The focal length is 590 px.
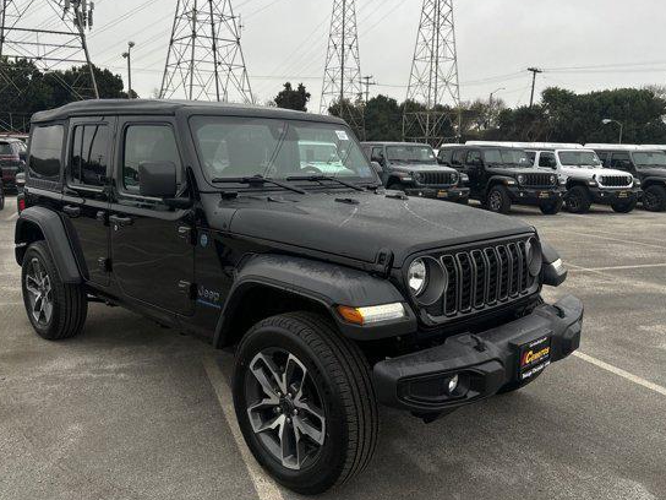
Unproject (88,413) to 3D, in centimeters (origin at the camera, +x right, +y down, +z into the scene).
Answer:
(-155, 103, 371)

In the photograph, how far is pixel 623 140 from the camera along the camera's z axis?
6459 centimetres

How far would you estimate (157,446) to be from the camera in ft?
10.9

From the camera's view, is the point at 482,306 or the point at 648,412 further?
the point at 648,412

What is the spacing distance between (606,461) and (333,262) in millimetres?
1935

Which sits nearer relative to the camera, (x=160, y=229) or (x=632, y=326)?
(x=160, y=229)

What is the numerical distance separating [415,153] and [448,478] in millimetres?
14443

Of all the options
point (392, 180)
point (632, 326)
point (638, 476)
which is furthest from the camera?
point (392, 180)

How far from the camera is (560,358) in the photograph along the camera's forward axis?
3.30 metres

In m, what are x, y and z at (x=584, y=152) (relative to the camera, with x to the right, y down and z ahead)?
(8.01, -3.10, 19.14)

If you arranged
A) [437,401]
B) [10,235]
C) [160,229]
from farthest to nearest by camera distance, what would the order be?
[10,235], [160,229], [437,401]

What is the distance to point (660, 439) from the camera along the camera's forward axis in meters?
3.59

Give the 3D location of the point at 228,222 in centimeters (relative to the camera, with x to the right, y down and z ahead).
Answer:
(-59, -15, 333)

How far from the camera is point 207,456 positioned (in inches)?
127

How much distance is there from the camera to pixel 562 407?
158 inches

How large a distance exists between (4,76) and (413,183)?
1402 inches

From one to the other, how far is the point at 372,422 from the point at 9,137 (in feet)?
68.5

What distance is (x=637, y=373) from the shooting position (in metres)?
4.65

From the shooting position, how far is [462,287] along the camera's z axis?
2927mm

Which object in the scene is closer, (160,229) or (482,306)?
(482,306)

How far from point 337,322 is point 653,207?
2016cm

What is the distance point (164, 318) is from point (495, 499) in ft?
7.42

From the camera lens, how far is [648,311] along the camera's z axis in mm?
6513
